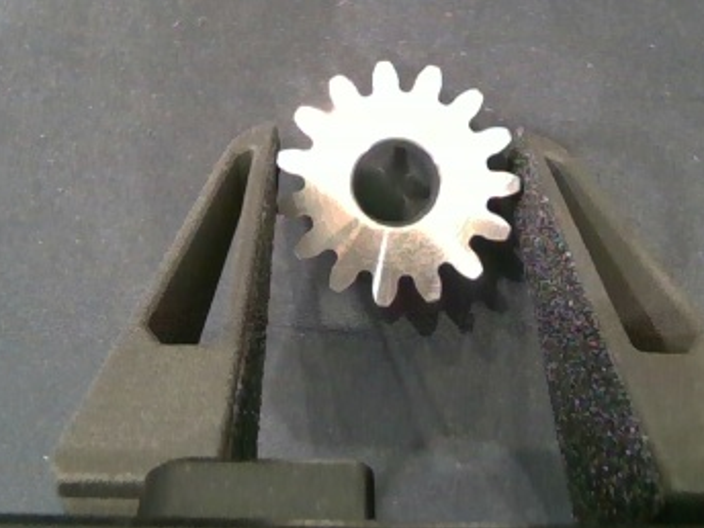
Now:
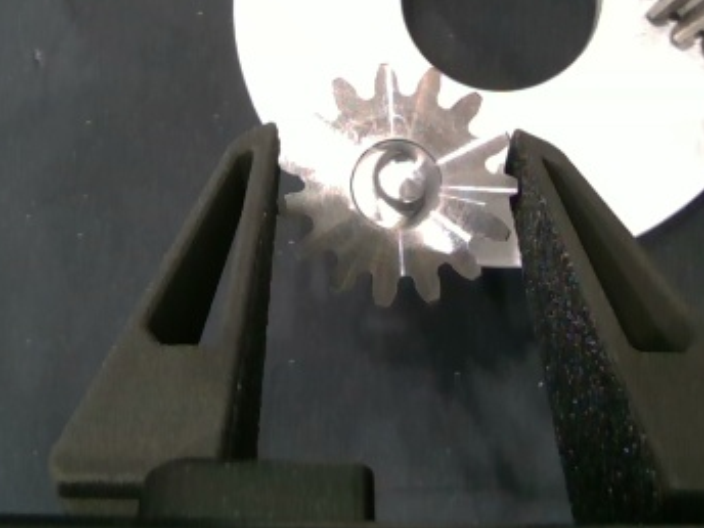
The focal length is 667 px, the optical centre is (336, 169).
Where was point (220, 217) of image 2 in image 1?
on the gripper
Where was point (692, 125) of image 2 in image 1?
out of view
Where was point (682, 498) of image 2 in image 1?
on the gripper
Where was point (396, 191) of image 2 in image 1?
moved
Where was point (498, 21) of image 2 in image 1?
out of view
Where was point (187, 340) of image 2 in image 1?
on the gripper
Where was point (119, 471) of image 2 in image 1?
on the gripper
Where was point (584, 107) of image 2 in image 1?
out of view
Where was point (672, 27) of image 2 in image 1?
out of view
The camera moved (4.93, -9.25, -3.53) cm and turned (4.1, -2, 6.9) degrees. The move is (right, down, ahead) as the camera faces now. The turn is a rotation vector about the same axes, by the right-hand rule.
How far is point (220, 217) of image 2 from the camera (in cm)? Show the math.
Match in image 1: it moves with the camera, so can't triangulate
Depth by eye ≈ 10.0 cm
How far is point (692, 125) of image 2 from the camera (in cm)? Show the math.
Match in image 1: out of view, so can't triangulate
Depth by eye ≈ 16.9 cm
